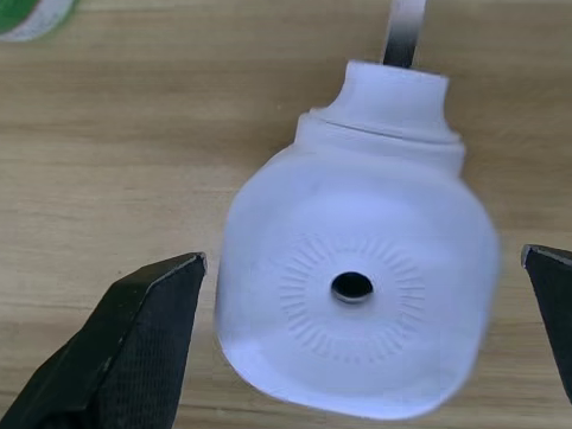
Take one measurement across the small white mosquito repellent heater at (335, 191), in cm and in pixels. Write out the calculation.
Real size ≈ 4.9 cm
Edges: (252, 177), (490, 219)
Size in the image = √((490 - 252)² + (219 - 177)²) = 242 px
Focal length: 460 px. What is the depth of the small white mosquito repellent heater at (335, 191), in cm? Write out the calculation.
Distance from the camera = focal length × real size / size in the image = 460 × 4.9 / 242 = 9.3 cm
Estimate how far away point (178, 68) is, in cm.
12.8
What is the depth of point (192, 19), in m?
0.125
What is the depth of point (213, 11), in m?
0.124
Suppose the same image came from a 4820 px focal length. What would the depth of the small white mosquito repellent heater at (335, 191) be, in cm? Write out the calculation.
Distance from the camera = focal length × real size / size in the image = 4820 × 4.9 / 242 = 97.6 cm
